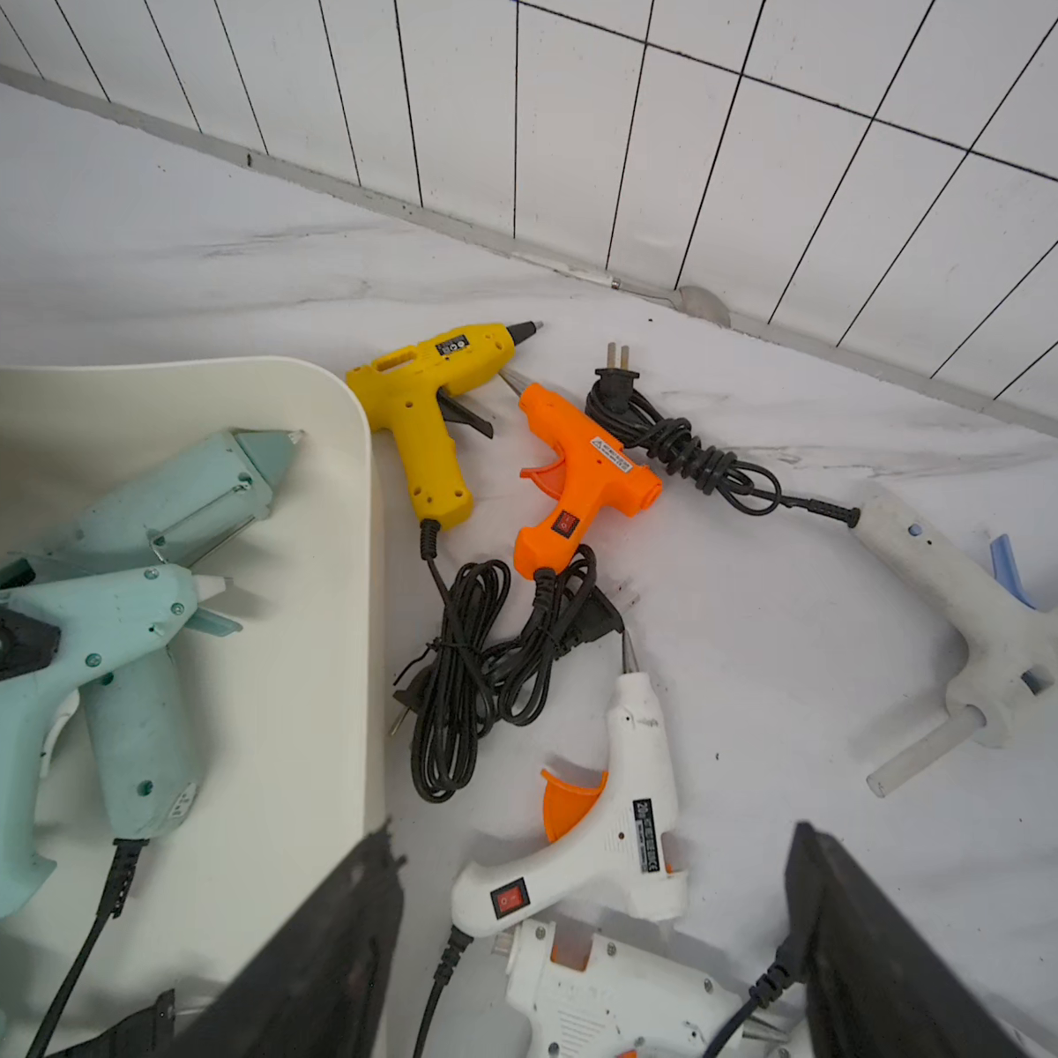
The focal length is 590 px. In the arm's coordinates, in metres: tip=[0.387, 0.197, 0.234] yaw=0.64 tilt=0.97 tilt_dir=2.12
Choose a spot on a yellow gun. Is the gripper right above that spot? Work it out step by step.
Yellow gun: at (413, 383)
Spot straight below the gripper: (545, 871)
Gap right in the image: about -0.094 m
Gap up in the image: about 0.242 m
Image right, in the arm's axes = (cos(yaw), sin(yaw)) = (cos(0.64), sin(0.64)) = (0.802, 0.597)
Image up, in the arm's axes = (-sin(yaw), cos(yaw)) = (-0.597, 0.802)
Move = gap right * image right + gap up * image up = -0.094 * (0.802, 0.597) + 0.242 * (-0.597, 0.802) = (-0.220, 0.138) m
Target = tip + move = (0.387, 0.197) + (-0.220, 0.138) = (0.167, 0.335) m
Length of the move = sqrt((-0.220)^2 + 0.138^2) = 0.260 m
Lined up (within 0.02 m)? 0.260 >= 0.02, so no
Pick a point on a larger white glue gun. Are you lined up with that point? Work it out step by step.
Larger white glue gun: at (1036, 651)
Spot straight below the gripper: (545, 871)
Gap right in the image: about 0.261 m
Gap up in the image: about 0.101 m
Image right, in the arm's axes = (cos(yaw), sin(yaw)) = (cos(0.64), sin(0.64)) = (0.802, 0.597)
Image up, in the arm's axes = (-sin(yaw), cos(yaw)) = (-0.597, 0.802)
Move = gap right * image right + gap up * image up = 0.261 * (0.802, 0.597) + 0.101 * (-0.597, 0.802) = (0.149, 0.237) m
Target = tip + move = (0.387, 0.197) + (0.149, 0.237) = (0.536, 0.434) m
Length of the move = sqrt(0.149^2 + 0.237^2) = 0.280 m
Lined up (within 0.02 m)? 0.280 >= 0.02, so no
